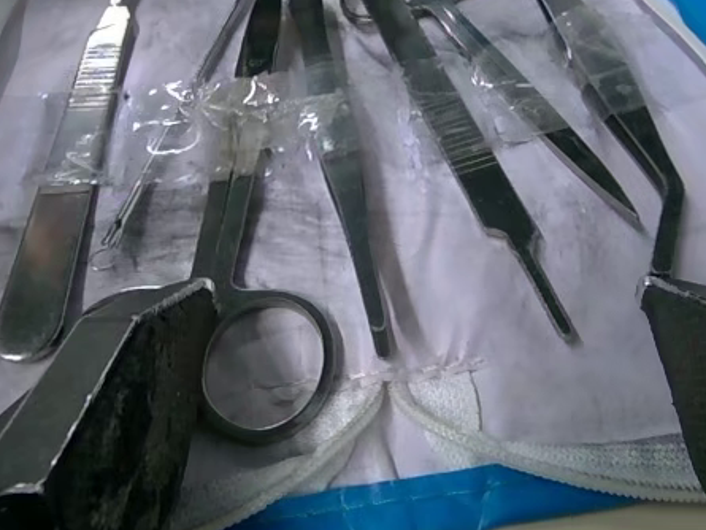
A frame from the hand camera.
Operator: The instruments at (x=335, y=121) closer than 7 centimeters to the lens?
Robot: no
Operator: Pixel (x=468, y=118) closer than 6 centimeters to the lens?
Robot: no
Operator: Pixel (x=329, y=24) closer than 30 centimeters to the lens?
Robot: yes
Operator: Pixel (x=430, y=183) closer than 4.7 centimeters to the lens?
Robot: no
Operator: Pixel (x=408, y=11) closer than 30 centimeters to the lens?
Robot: yes
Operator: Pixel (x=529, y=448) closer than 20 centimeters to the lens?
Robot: yes
